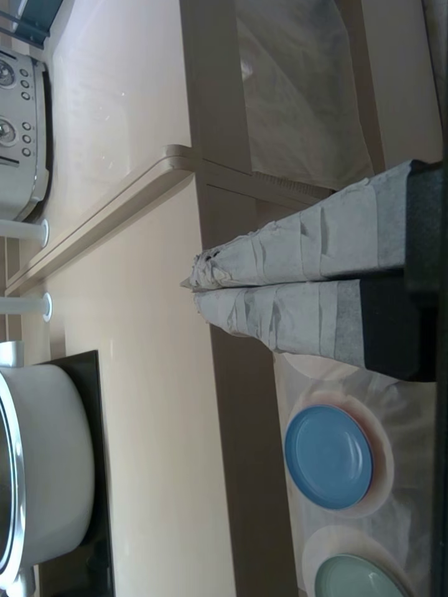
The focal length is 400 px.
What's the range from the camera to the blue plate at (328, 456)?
29.7 inches.
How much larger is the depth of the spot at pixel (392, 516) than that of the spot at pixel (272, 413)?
8.8 inches.
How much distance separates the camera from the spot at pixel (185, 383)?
17.1 inches.
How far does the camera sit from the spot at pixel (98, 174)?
24.6 inches.
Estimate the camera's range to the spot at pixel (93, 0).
25.8 inches.
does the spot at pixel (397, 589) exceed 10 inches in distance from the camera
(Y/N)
Y.
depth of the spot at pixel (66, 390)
24.3 inches.
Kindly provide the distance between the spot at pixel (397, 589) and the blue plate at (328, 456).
9.2 inches.
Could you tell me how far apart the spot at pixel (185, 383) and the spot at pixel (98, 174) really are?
14.7 inches.
